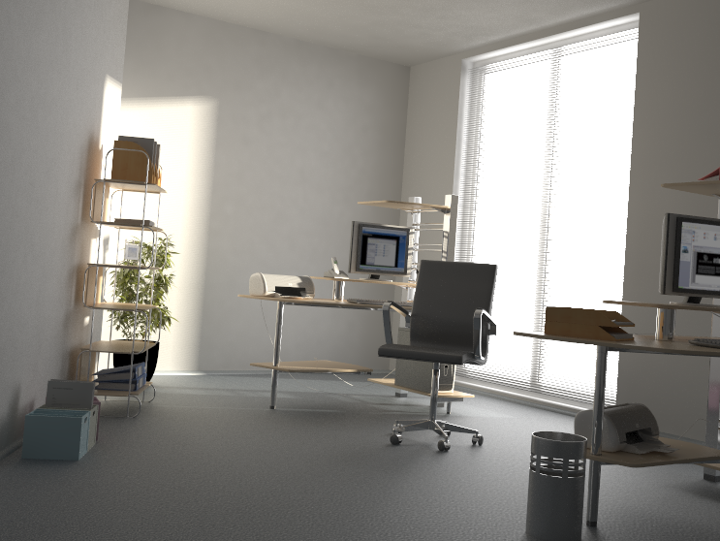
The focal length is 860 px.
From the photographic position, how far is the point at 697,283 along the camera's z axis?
3.93 m

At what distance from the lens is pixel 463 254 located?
7.71 m

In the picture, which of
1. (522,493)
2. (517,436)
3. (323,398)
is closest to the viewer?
(522,493)

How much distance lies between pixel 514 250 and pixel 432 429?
106 inches

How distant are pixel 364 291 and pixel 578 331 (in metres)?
4.74

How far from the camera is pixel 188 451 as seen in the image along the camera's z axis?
430 centimetres

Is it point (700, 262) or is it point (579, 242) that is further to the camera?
point (579, 242)

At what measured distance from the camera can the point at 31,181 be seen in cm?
408

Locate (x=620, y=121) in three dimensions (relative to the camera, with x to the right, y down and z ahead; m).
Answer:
(1.95, -1.11, 6.31)

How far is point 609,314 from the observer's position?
3.64 m

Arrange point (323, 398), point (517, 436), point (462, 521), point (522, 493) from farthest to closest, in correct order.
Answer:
point (323, 398)
point (517, 436)
point (522, 493)
point (462, 521)

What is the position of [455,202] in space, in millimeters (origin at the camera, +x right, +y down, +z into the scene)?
(711, -506, 6327)

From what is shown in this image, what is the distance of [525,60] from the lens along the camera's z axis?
23.2 ft

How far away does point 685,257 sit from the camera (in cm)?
390

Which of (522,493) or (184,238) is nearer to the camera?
(522,493)

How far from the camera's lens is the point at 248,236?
749cm

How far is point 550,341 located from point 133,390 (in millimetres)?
3266

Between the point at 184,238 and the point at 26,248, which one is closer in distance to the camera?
the point at 26,248

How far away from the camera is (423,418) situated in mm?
5755

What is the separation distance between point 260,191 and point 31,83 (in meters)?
3.64

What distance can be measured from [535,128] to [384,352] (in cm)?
314

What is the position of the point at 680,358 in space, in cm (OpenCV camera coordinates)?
(209, 57, 554)

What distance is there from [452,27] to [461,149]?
3.91 ft
